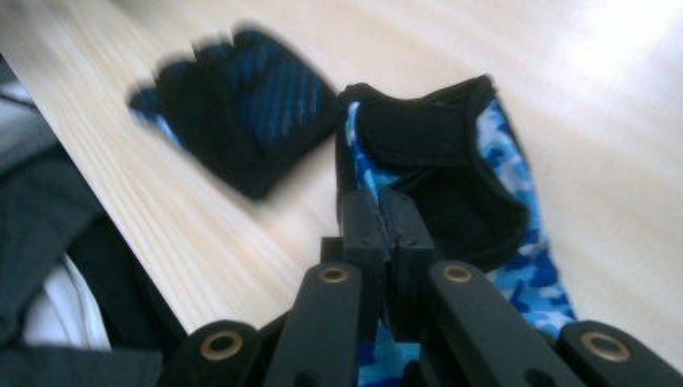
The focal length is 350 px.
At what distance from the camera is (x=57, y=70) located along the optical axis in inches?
9.24

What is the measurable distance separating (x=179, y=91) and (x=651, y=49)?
25.7 cm

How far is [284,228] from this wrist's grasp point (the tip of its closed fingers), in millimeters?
62

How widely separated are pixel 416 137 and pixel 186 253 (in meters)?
0.121

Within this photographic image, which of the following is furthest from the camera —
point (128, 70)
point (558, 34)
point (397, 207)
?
point (128, 70)

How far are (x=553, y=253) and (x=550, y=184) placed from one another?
0.109 ft

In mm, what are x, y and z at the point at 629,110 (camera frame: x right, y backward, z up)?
(142, -171, 41)

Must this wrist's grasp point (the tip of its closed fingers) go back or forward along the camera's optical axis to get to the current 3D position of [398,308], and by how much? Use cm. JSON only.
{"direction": "back", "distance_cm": 3.9}

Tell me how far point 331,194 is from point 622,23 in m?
0.193

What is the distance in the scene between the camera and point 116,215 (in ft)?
0.579

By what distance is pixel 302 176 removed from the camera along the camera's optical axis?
174 mm

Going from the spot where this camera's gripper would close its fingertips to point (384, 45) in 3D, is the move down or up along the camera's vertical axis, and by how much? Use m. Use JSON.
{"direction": "up", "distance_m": 0.095}

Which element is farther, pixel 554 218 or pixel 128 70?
pixel 128 70

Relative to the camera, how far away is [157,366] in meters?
0.210

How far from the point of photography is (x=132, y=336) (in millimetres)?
226

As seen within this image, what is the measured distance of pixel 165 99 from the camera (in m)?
0.192

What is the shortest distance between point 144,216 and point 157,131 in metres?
0.054

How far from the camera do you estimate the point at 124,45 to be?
238 millimetres

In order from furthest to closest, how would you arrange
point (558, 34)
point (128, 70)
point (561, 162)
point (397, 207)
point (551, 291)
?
1. point (128, 70)
2. point (558, 34)
3. point (561, 162)
4. point (551, 291)
5. point (397, 207)

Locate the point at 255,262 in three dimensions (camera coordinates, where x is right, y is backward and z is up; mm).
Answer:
(-38, -157, -31)

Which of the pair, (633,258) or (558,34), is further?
(558,34)

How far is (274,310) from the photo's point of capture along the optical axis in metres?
0.146

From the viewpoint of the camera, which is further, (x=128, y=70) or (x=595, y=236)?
(x=128, y=70)

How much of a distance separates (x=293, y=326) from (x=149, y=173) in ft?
0.551

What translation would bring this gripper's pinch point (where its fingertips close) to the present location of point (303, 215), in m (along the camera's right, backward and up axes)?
(-0.026, -0.052, -0.004)

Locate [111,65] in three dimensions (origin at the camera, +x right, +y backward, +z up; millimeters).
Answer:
(-152, -231, 85)

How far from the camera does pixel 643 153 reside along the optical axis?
0.524ft
